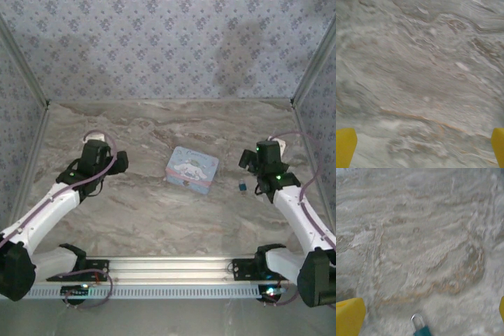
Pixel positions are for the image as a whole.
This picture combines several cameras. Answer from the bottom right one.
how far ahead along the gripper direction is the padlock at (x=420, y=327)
7.7 cm
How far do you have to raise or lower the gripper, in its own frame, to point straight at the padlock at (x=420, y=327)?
Down 13.2 cm
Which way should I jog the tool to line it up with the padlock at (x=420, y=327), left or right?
Left
